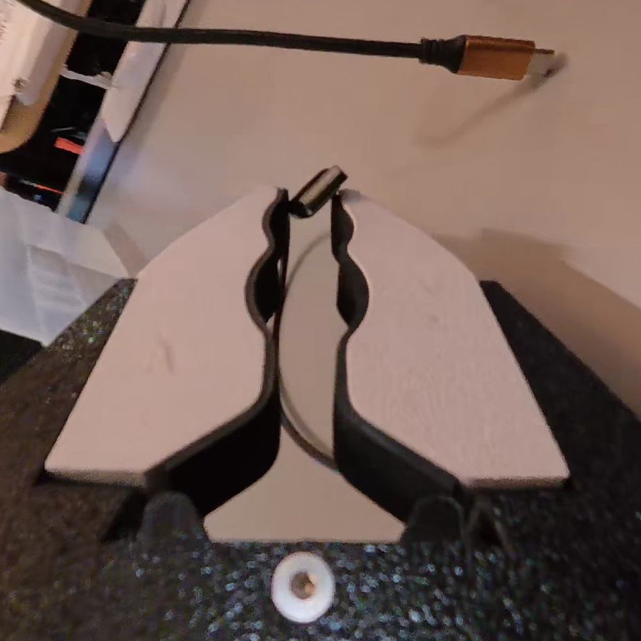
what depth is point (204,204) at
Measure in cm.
Approx. 31.5 cm.
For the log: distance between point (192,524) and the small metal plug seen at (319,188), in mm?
Approx. 84 mm.
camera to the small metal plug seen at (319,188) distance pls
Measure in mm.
Approx. 123 mm.
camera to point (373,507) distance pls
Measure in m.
Approx. 0.170 m.
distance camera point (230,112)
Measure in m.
Approx. 0.315 m.
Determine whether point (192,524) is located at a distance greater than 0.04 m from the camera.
Yes.
